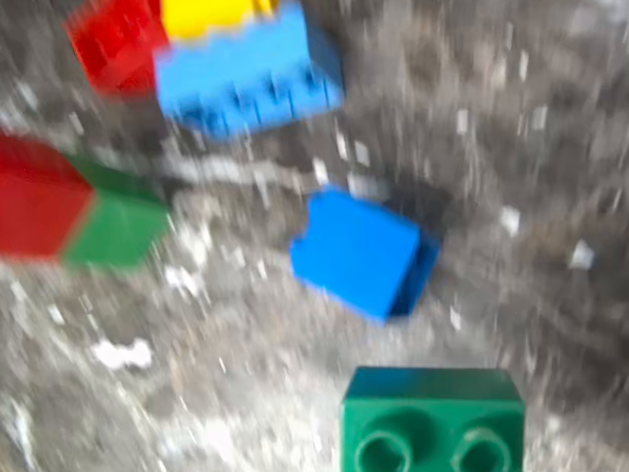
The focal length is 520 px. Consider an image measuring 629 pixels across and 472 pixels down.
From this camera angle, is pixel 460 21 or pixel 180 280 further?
pixel 180 280

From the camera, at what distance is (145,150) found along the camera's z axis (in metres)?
0.261

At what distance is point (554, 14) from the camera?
0.604ft

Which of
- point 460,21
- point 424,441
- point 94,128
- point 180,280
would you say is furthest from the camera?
point 94,128

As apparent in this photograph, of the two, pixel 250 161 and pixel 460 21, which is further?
pixel 250 161

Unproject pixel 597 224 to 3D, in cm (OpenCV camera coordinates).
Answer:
(10.1, -0.4, 16.8)

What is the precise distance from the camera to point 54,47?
0.959ft

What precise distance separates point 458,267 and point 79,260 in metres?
0.150

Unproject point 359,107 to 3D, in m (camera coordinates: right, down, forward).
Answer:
(0.020, -0.048, 0.215)

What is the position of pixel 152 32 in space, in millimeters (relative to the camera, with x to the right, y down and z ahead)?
(-62, -76, 235)

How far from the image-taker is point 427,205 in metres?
0.197

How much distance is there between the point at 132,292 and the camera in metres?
0.255

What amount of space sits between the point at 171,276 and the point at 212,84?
0.084m

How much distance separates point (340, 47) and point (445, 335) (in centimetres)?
11.9

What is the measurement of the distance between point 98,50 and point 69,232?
8.0 cm

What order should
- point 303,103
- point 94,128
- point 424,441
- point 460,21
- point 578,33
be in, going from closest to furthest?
point 424,441
point 578,33
point 460,21
point 303,103
point 94,128

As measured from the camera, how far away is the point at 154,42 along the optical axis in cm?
23.4

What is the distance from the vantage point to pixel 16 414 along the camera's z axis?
278 mm

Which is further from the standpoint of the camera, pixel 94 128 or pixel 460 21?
pixel 94 128

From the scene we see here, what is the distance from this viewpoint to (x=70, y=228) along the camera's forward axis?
21.6 cm

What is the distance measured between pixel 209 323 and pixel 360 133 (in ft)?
0.328

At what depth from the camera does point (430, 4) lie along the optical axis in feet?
0.677

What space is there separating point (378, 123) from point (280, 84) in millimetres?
40
